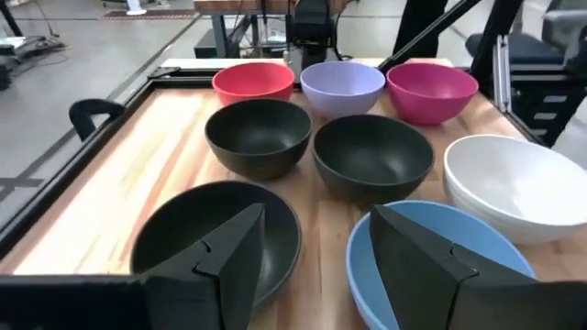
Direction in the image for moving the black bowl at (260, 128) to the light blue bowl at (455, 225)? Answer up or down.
Down

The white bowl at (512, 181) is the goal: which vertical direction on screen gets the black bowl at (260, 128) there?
Down

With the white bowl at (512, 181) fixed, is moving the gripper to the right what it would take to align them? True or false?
True

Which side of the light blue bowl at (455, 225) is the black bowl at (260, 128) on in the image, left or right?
Left

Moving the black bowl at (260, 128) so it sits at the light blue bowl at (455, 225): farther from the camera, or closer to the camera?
Closer

